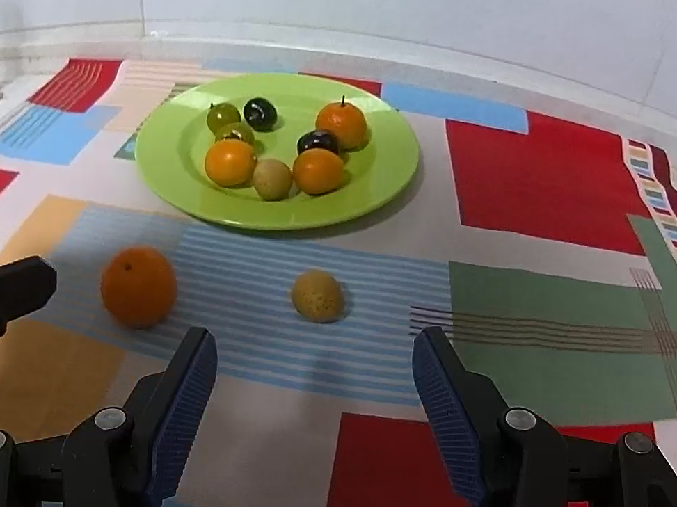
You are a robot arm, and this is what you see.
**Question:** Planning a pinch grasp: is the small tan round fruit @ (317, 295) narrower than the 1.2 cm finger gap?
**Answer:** No.

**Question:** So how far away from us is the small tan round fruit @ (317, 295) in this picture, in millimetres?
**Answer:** Approx. 212 mm.

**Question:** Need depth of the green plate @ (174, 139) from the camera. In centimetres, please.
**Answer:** Approx. 33 cm.

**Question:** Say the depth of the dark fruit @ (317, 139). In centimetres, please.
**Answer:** Approx. 30 cm.

